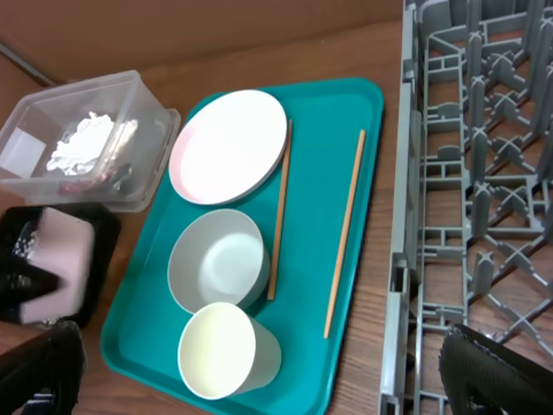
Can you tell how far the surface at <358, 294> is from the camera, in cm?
37.5cm

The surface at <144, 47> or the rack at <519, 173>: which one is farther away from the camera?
the surface at <144, 47>

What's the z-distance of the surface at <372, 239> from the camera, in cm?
39.5cm

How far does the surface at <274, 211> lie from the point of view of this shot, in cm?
45.7cm

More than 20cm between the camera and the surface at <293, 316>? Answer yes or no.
yes

